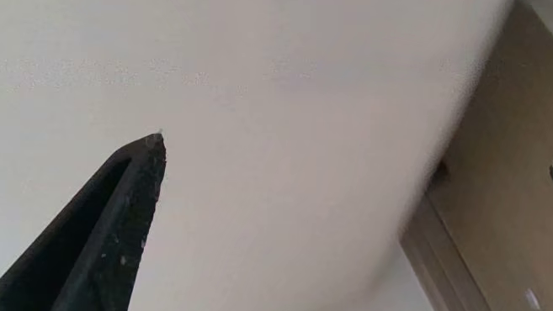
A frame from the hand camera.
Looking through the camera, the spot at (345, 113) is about 349 millimetres away.
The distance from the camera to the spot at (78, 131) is 278 millimetres.
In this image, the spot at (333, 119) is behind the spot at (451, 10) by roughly 55 millimetres.
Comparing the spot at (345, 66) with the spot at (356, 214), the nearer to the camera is the spot at (345, 66).
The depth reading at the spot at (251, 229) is 452 millimetres.
